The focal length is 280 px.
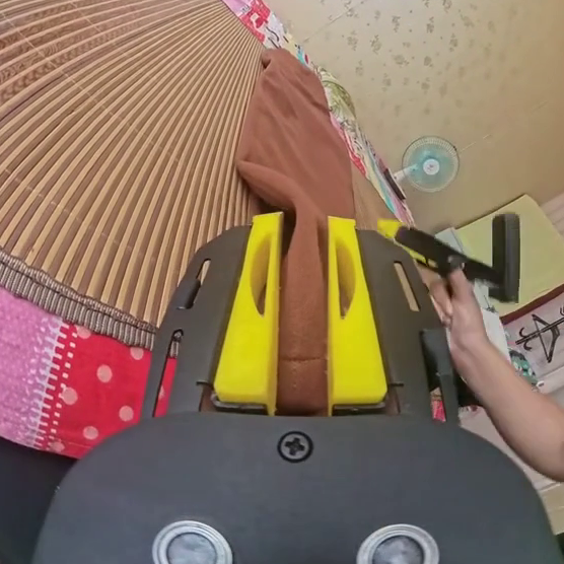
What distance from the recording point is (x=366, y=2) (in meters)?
1.146

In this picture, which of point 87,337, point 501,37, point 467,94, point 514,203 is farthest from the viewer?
point 514,203

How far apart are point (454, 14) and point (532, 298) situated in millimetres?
2691

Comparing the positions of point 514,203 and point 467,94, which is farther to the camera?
point 514,203

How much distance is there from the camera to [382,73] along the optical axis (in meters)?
1.580

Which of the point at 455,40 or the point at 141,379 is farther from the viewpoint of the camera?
the point at 455,40

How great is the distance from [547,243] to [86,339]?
11.826 feet

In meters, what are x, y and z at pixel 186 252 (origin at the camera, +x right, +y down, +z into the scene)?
(-0.085, -0.024, 0.247)

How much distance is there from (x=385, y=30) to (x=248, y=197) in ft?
6.262

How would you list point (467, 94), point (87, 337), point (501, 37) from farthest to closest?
point (467, 94), point (501, 37), point (87, 337)

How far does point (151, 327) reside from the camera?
0.640ft

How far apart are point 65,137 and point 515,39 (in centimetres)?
268.8

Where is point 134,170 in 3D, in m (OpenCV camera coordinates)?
(-0.136, -0.094, 0.228)

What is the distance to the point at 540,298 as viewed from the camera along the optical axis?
7.361 feet

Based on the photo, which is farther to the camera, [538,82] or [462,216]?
[462,216]

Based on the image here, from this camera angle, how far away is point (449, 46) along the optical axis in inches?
51.84

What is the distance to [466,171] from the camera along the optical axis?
2.310m

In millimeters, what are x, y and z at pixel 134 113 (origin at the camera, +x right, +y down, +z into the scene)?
(-161, -168, 244)

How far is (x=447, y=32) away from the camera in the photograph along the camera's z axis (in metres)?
1.230

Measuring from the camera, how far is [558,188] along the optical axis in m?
2.324

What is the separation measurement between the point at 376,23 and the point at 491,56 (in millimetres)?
983

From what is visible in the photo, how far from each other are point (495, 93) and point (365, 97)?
1169 mm

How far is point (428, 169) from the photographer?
1926 millimetres
